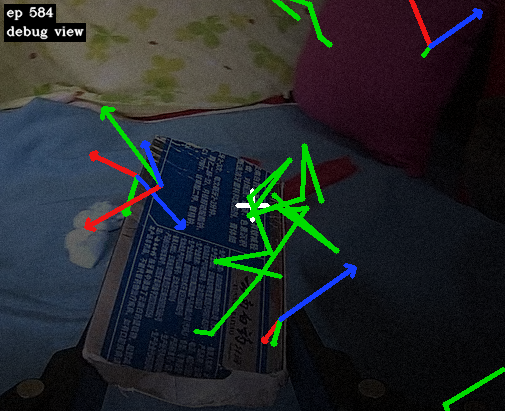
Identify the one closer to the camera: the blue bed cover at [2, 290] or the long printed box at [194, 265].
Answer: long printed box
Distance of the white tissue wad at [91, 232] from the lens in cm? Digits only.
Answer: 34.9
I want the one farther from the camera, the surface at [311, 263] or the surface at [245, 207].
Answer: surface at [311, 263]
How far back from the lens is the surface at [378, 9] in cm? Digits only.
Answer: 49.8
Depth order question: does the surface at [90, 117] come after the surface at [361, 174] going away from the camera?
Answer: Yes.
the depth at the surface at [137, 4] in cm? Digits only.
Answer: 83.4
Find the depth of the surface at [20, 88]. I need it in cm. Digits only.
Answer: 86.8
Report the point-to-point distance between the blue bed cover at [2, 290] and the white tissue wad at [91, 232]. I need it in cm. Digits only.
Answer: 11.3
